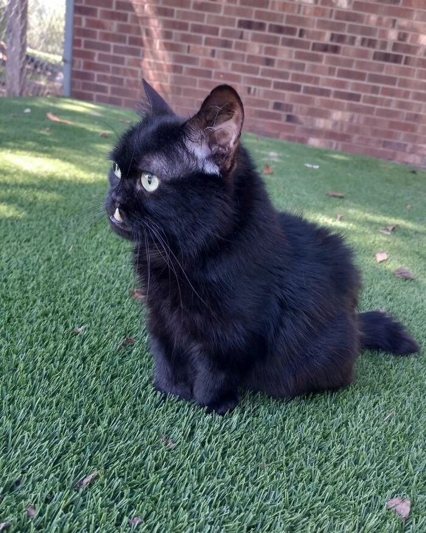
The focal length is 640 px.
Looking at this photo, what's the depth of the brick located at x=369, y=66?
Roughly 3.24 metres from the viewpoint.
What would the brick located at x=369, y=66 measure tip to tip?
It measures roughly 0.19 metres.
